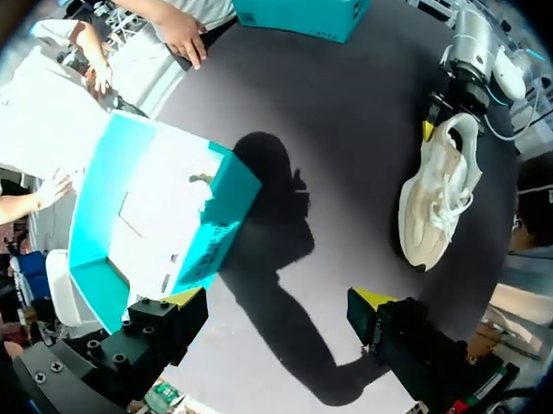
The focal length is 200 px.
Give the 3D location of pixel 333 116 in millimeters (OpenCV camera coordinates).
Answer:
(104, -168, 329)

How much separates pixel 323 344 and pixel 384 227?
23.7 cm

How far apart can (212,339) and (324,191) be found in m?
0.358

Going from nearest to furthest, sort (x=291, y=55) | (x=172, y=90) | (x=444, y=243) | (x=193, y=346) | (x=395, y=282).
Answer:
1. (x=444, y=243)
2. (x=395, y=282)
3. (x=193, y=346)
4. (x=291, y=55)
5. (x=172, y=90)

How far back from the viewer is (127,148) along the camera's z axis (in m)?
0.319

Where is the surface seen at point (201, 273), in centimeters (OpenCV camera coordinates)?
(-10.9, 9.7, 26.3)

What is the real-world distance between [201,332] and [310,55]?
0.644 m

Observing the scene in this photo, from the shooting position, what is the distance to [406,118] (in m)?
0.310

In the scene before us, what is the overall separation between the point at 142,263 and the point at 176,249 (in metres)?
0.110

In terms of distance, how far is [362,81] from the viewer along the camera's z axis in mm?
329

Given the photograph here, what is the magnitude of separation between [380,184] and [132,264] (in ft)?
1.758

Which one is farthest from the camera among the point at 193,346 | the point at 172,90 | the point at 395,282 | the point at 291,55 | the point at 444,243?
the point at 172,90

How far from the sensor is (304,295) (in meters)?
0.306

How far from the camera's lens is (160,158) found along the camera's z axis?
0.361 meters

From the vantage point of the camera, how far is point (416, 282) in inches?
10.96

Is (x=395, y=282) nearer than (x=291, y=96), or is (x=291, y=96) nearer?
(x=395, y=282)

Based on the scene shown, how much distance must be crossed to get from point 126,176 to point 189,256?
0.314 metres

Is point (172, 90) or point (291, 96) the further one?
point (172, 90)

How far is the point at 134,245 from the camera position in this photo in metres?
0.353

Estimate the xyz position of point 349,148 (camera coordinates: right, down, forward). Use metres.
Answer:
(0.126, -0.103, 0.320)

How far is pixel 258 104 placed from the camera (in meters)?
0.351

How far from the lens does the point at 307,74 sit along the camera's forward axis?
1.135 ft

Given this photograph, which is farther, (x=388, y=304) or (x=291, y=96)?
(x=291, y=96)
